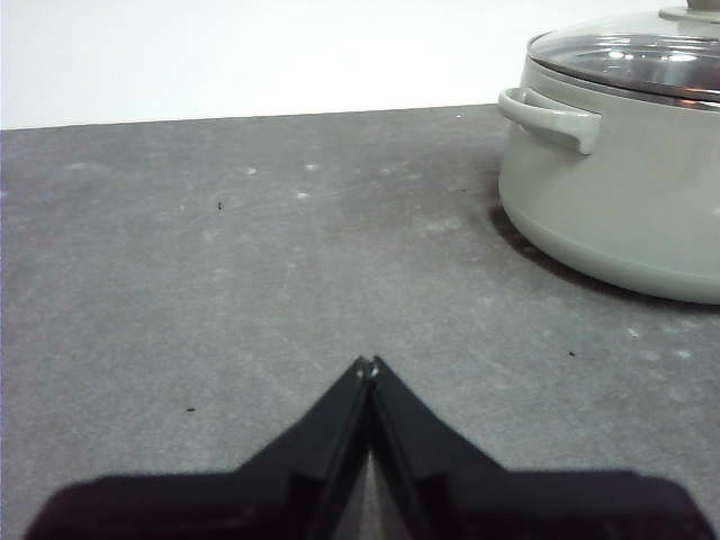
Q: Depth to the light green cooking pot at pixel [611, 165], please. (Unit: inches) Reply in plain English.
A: The light green cooking pot at pixel [611, 165] lies at roughly 12.1 inches from the camera.
